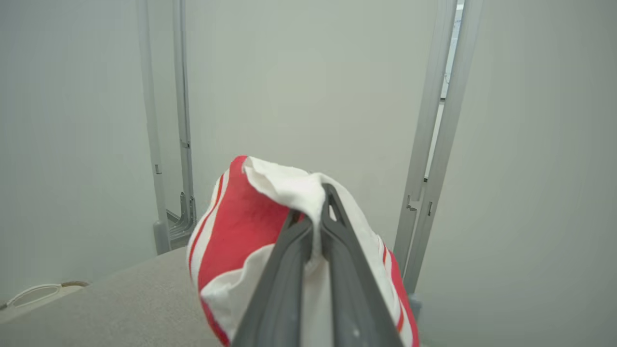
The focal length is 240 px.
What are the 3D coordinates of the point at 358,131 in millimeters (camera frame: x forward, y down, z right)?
(594, -101, 128)

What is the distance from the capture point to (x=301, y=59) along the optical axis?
62.2 cm

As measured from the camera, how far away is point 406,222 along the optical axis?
57.9 centimetres

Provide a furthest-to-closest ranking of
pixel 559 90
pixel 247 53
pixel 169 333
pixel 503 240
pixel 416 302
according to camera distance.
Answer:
pixel 247 53
pixel 416 302
pixel 503 240
pixel 559 90
pixel 169 333

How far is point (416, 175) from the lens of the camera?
0.543 m

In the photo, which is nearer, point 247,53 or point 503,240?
point 503,240

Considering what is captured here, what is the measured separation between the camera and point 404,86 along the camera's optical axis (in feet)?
1.694

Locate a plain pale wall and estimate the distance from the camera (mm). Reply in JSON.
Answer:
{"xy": [313, 73], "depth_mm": 616}

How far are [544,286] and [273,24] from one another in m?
0.867

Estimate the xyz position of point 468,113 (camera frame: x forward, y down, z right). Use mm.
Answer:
(465, -115, 320)

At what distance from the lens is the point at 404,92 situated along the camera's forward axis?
0.519 meters

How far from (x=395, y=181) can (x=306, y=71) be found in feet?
1.193

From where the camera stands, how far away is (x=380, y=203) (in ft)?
1.988

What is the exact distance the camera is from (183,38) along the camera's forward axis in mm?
852

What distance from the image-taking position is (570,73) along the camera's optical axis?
0.369m

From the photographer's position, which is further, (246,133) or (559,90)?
(246,133)

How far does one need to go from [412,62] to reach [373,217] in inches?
14.78

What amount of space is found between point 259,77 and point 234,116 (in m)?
0.165
